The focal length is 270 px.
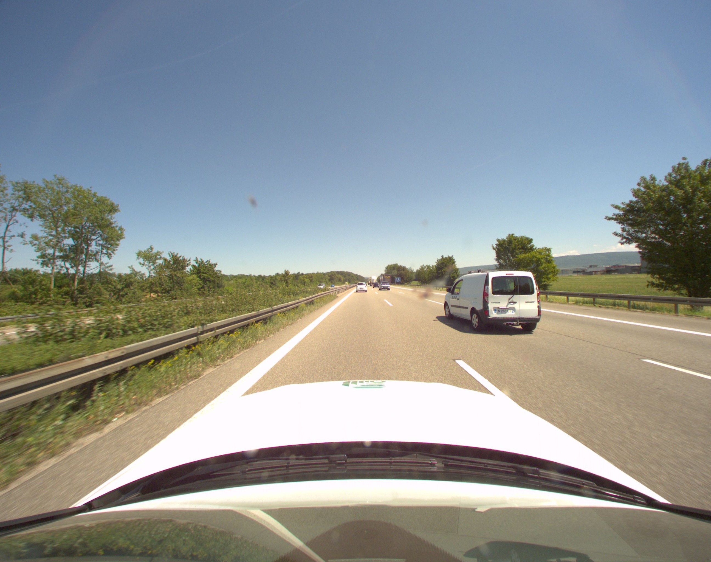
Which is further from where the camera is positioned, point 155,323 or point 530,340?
point 530,340

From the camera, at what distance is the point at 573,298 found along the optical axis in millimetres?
19361

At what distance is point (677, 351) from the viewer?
5.45 meters

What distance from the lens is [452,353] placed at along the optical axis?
5557mm

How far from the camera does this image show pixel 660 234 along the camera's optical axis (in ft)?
48.5

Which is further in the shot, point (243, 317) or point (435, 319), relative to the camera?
point (435, 319)

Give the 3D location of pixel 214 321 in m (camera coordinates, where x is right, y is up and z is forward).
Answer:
(-3.22, -0.92, 5.89)

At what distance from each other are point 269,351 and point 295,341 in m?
1.29

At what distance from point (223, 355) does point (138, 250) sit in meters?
37.5

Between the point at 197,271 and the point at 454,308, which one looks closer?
the point at 454,308

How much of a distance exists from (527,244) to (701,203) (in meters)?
17.1

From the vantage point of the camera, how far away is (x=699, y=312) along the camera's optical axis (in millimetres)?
12044

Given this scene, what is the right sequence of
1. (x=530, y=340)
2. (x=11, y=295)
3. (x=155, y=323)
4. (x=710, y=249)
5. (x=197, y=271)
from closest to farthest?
(x=155, y=323), (x=530, y=340), (x=710, y=249), (x=11, y=295), (x=197, y=271)

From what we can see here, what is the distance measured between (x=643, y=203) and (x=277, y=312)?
21338mm

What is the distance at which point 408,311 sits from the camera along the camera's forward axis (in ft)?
45.3

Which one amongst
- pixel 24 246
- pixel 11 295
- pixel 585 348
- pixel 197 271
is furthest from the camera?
pixel 197 271

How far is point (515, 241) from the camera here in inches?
1287

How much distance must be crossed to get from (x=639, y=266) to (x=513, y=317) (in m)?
17.4

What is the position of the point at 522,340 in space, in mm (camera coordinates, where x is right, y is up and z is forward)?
(4101, -1513, 6713)

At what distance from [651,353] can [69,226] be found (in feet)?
118

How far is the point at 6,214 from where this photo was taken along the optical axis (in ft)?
61.8

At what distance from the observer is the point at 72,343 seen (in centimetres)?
386

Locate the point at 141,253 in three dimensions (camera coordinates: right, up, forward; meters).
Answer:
(-27.78, 3.29, 33.74)
